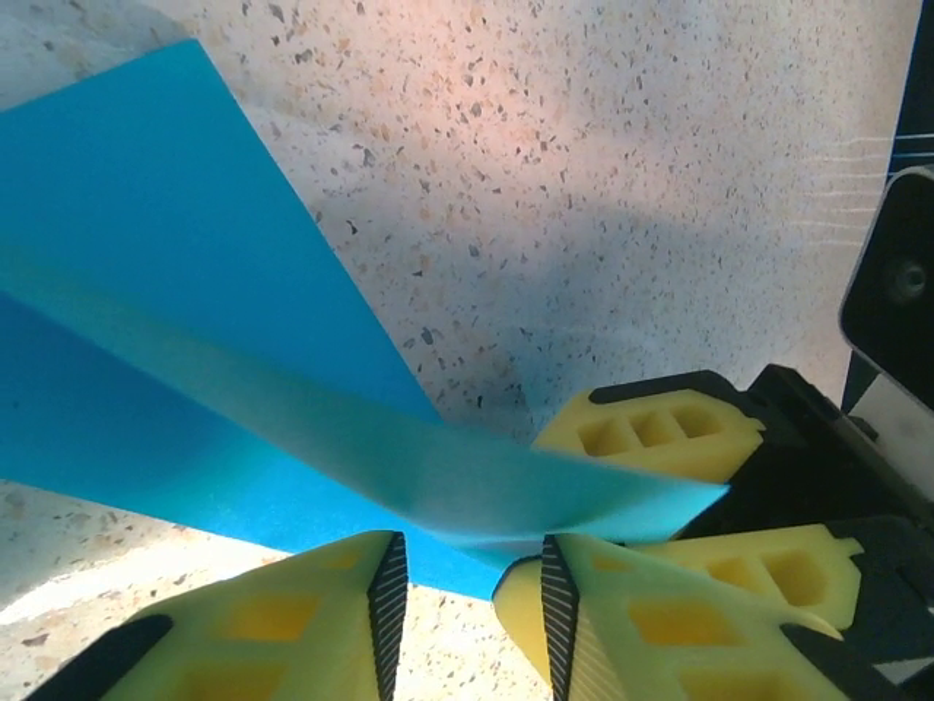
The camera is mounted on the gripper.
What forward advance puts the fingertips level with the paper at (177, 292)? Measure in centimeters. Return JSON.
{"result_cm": 2.1}
